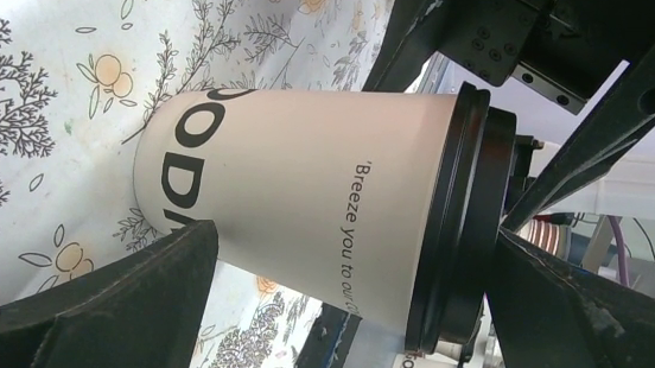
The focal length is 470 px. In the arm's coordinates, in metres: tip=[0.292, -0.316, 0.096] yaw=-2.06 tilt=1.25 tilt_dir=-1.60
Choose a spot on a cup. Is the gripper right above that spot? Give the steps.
Cup: at (355, 198)
Spot straight below the gripper: (149, 191)
Error right in the image ≈ -0.014 m, after correcting for the viewing angle (in raw pixels, the point is right of the landing spot)
Error up in the image ≈ 0.021 m
Image right, in the arm's axes = (cos(yaw), sin(yaw)) = (cos(-2.06), sin(-2.06)) = (-0.470, -0.883)
Image up, in the arm's axes = (-sin(yaw), cos(yaw)) = (0.883, -0.470)
Move = error right × image right + error up × image up = -0.014 × (-0.470, -0.883) + 0.021 × (0.883, -0.470) = (0.025, 0.002) m
Goal = tip + move = (0.292, -0.316) + (0.025, 0.002) = (0.317, -0.314) m
Distance to move = √(0.025² + 0.002²) = 0.025 m
Lined up (within 0.02 m)? 0.025 ≥ 0.02, so no
